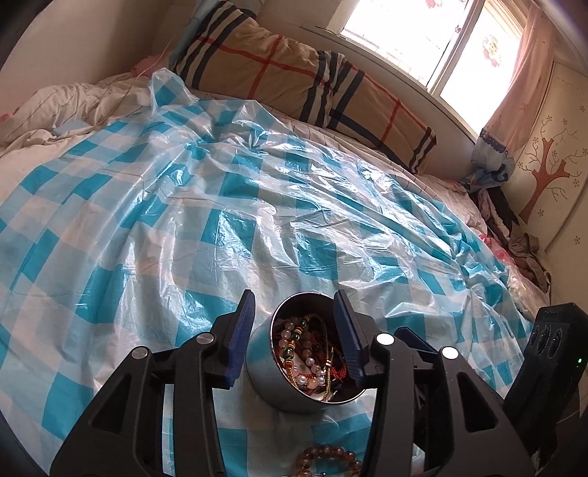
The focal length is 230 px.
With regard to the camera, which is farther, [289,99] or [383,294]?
[289,99]

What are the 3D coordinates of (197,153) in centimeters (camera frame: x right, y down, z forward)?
(-17.9, -16.2, 38.3)

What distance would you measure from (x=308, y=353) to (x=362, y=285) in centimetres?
12.2

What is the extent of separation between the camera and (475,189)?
41.27 inches

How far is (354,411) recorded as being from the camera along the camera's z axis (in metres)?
0.16

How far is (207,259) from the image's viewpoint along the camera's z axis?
20.9 centimetres

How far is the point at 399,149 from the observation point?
2.900 ft

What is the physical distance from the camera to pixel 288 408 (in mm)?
138

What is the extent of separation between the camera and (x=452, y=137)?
958mm

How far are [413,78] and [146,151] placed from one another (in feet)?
4.47

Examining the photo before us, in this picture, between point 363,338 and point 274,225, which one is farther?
point 274,225

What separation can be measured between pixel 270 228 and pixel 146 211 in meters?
0.15

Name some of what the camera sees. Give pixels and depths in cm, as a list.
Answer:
- plaid pillow [294, 81]: 67.7 cm
- round metal tin [265, 371]: 13.8 cm

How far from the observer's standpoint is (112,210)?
0.19 metres

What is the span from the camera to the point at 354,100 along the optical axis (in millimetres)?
775

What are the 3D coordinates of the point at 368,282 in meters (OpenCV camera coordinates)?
(0.099, 0.056, 0.278)

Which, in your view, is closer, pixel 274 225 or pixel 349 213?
pixel 274 225

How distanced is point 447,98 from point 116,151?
1.56 meters
